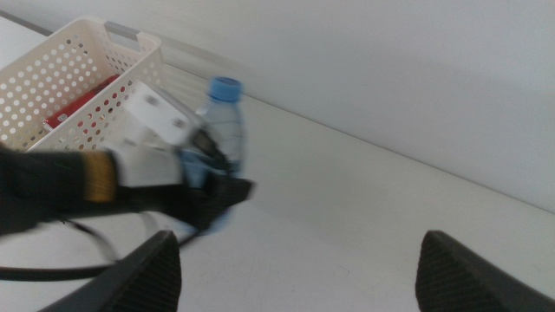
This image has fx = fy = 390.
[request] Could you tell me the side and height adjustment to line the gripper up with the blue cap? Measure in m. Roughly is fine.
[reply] left 0.05 metres / up 0.01 metres
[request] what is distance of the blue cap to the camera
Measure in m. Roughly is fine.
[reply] 0.34 metres
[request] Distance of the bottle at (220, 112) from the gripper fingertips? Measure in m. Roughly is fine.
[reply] 0.26 metres
